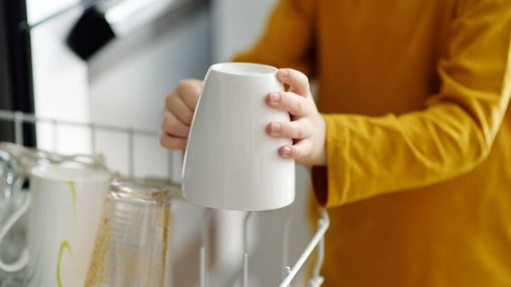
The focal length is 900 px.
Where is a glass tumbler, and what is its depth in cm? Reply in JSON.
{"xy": [132, 237], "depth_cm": 73.8}
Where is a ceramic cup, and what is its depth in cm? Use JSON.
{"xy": [237, 142], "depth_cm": 66.8}
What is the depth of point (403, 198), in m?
0.907
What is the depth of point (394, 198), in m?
0.911
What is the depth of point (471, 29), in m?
0.799
